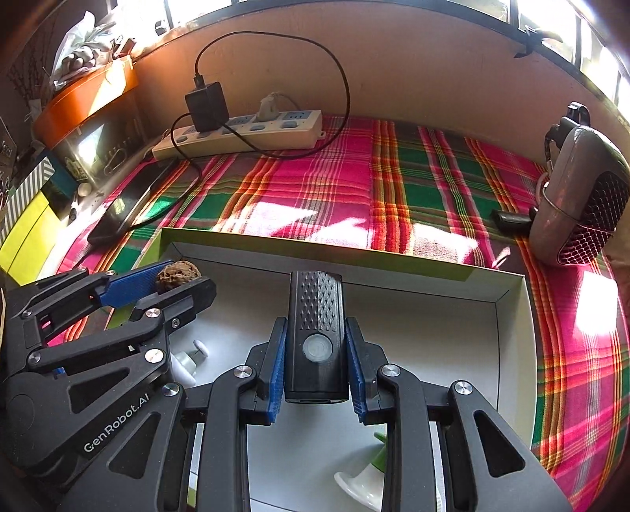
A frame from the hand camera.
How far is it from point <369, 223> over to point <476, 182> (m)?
0.154 m
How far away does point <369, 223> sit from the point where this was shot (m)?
0.183 m
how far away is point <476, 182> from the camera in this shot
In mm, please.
215 mm
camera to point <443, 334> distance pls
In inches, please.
4.9 in
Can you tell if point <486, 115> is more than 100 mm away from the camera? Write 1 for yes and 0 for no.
1
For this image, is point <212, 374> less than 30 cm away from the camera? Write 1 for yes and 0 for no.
1
